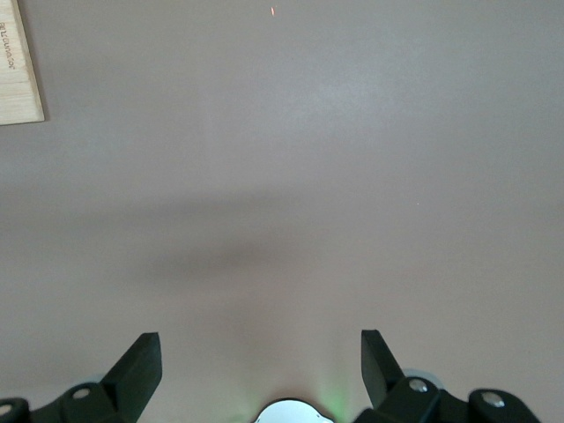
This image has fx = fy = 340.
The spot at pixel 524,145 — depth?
589 millimeters
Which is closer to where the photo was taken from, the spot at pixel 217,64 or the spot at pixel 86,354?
the spot at pixel 217,64
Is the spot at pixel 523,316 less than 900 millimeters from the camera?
yes
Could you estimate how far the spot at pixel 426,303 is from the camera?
657 millimeters
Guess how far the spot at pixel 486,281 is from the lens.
645 millimeters
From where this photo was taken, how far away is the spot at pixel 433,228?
624 millimeters
